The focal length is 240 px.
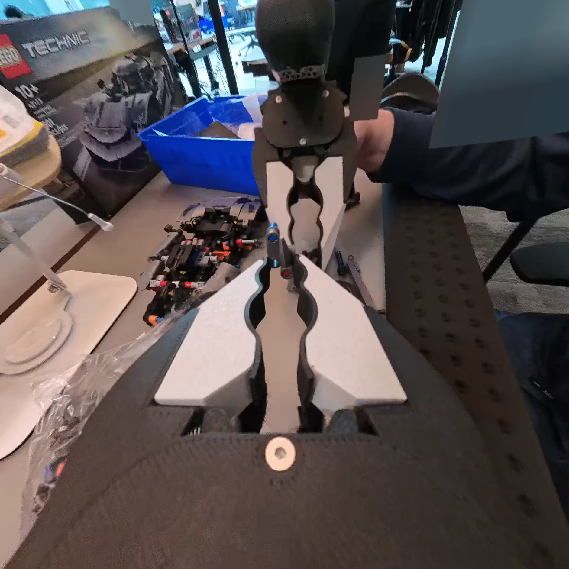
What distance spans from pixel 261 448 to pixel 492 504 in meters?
0.044

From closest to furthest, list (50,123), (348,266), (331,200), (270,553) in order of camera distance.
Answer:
1. (270,553)
2. (331,200)
3. (348,266)
4. (50,123)

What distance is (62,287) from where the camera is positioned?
1.089ft

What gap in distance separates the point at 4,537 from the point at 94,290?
25.3 centimetres

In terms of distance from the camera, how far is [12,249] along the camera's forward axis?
0.452 meters

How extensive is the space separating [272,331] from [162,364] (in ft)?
0.670

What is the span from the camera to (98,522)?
40 mm

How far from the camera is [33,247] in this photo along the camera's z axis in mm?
449

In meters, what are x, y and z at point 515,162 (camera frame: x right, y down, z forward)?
(0.268, -0.142, 0.287)

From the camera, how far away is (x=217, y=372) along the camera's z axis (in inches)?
2.73

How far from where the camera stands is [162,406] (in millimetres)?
62

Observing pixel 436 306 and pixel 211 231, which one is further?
pixel 211 231

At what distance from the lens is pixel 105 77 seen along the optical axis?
440 millimetres

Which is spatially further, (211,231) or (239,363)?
(211,231)

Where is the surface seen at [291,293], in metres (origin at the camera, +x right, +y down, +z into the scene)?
(0.008, 0.012, 0.302)

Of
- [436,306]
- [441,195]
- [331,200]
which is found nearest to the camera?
[331,200]

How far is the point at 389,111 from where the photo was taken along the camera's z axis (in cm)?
28.2

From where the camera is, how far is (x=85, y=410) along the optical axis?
0.788ft

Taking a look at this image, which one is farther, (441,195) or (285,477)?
(441,195)

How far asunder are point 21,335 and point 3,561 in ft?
0.735

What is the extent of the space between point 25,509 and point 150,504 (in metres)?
0.278

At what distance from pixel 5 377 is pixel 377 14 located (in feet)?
4.837

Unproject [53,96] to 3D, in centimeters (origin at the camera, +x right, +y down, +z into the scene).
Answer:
(-35.5, -28.8, 37.2)
